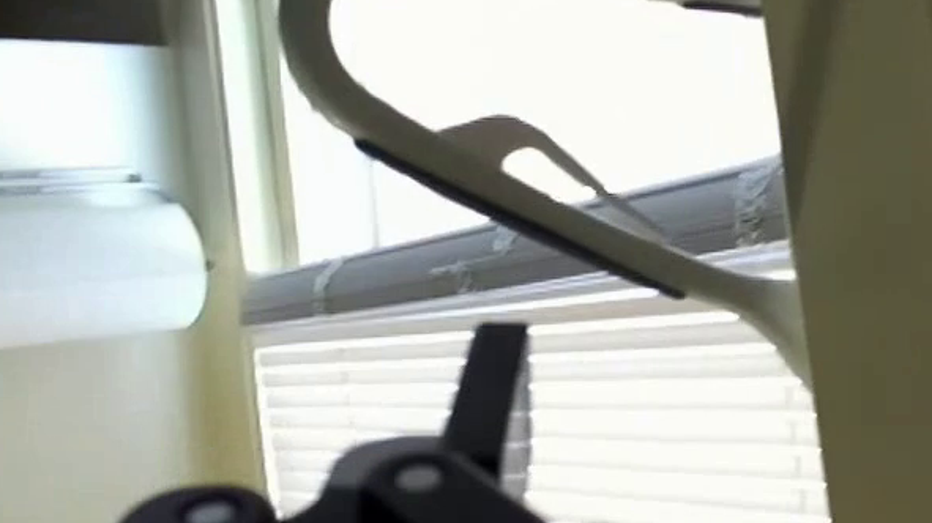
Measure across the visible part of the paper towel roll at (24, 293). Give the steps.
True size: about 13.0 cm
Edge pixels: (16, 208), (30, 344)
Size in the image = sqrt((30 - 16)^2 + (344 - 208)^2) = 137 px
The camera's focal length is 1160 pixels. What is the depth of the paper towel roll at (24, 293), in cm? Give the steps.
Distance from the camera = focal length * true size / size in the image = 1160 * 13.0 / 137 = 110.1 cm
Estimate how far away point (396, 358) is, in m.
1.04
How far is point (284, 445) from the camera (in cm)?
120.3
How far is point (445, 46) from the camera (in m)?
1.05
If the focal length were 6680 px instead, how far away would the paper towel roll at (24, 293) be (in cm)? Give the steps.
Distance from the camera = focal length * true size / size in the image = 6680 * 13.0 / 137 = 633.9 cm
